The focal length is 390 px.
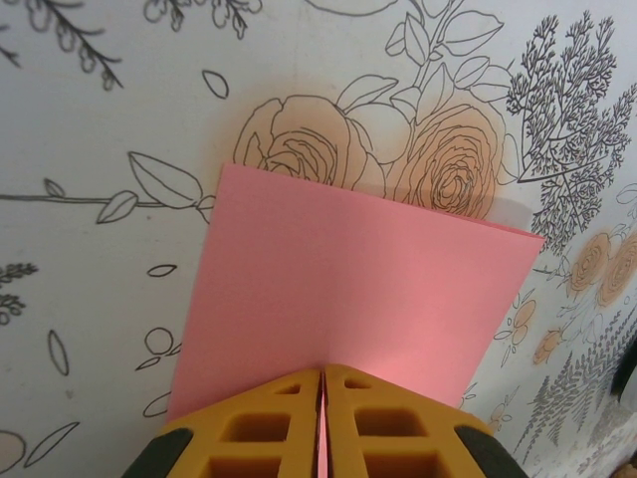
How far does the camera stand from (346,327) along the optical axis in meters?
0.087

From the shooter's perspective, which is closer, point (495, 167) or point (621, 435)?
point (495, 167)

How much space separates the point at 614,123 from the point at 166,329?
146 mm

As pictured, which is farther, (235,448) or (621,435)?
(621,435)

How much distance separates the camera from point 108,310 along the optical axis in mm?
61

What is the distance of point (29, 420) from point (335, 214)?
60 millimetres

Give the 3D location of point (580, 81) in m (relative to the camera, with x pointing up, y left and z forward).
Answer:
(0.043, -0.073, 0.106)

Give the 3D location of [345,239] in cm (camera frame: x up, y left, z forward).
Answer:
(0.0, -0.6, 7.7)

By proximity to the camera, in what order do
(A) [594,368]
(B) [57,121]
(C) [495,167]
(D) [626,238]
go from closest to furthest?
(B) [57,121] < (C) [495,167] < (D) [626,238] < (A) [594,368]

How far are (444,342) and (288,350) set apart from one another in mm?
50

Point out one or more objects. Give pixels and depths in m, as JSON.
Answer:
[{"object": "paper", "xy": [358, 280], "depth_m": 0.083}]

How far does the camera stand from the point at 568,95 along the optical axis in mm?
106

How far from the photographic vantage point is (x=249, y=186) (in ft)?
0.212

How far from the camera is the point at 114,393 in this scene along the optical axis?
0.067m

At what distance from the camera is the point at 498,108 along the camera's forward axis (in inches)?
3.63

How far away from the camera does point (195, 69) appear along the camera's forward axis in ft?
0.179

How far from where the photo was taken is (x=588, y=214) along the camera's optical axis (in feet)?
0.464

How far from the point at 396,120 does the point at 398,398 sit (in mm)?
53
